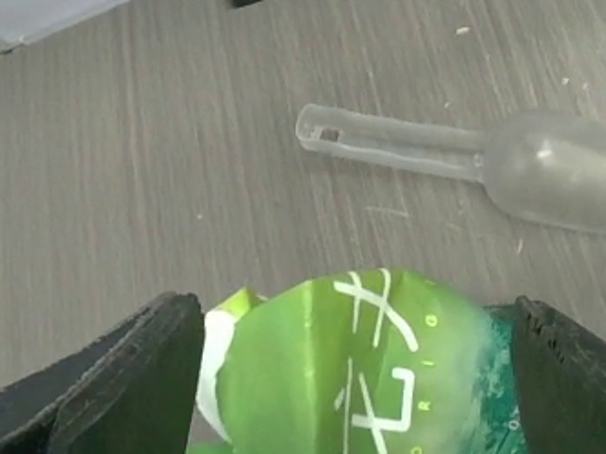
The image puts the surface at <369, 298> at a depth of 0.21m.
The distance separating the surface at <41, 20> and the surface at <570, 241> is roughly 0.49m.
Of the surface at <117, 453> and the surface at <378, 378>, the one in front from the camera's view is the surface at <117, 453>.
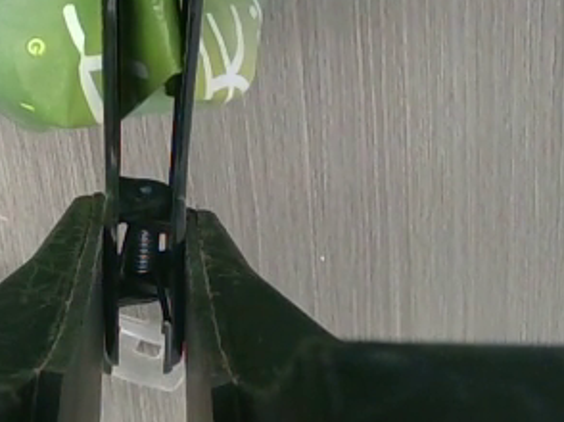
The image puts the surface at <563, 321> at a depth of 0.50m.
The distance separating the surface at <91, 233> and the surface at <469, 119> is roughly 0.33m.
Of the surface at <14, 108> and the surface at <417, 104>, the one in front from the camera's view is the surface at <14, 108>.
